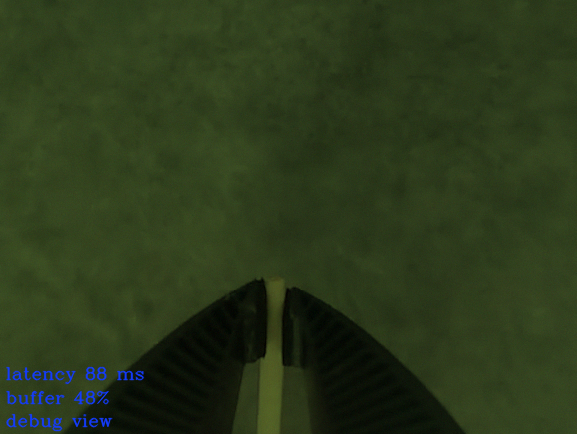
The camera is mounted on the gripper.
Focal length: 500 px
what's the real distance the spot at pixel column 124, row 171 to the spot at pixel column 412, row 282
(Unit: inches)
3.6
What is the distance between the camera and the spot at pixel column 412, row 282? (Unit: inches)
6.0
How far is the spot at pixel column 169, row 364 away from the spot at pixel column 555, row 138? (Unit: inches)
4.7
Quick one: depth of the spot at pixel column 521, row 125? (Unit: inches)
5.6
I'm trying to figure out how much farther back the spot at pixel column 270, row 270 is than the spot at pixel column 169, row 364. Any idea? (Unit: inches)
2.1
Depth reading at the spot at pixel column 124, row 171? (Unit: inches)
5.6
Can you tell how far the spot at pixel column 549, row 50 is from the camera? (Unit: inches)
5.4
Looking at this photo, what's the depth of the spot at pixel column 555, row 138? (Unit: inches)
5.6
